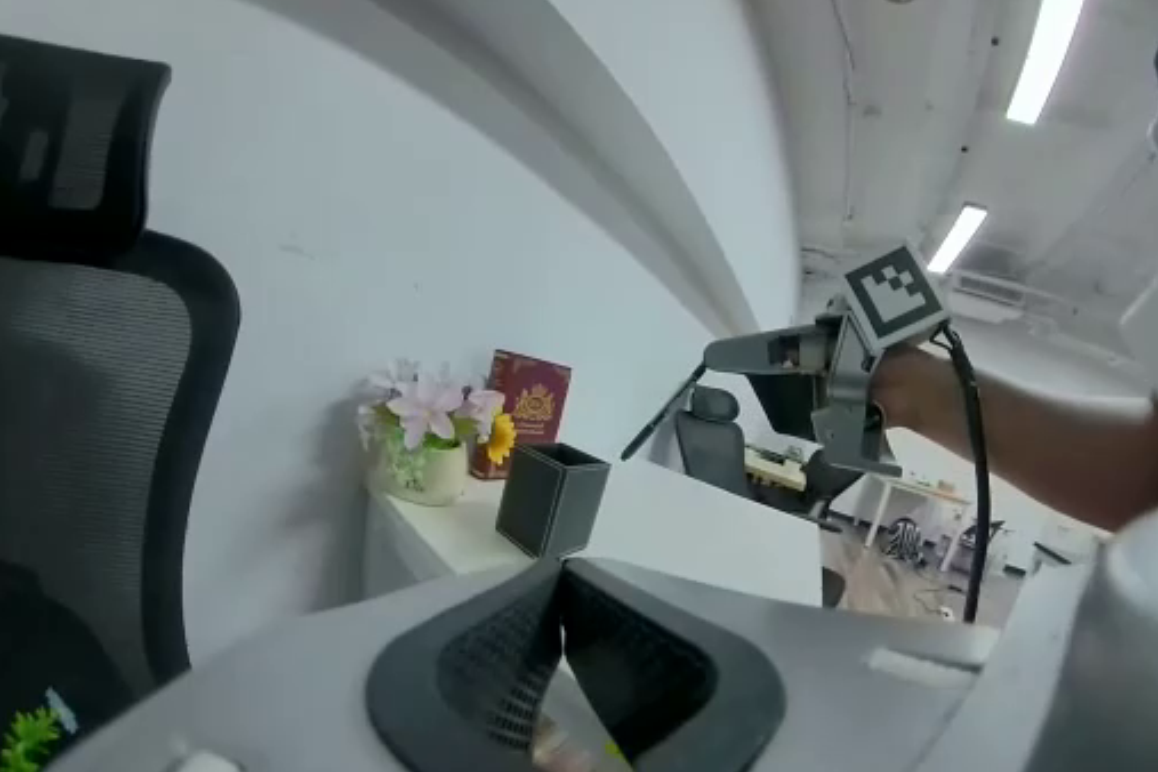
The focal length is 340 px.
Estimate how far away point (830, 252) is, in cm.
346.8
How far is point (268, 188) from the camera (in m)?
0.29
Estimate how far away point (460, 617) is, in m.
0.07
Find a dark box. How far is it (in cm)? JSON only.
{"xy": [556, 485], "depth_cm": 35.5}
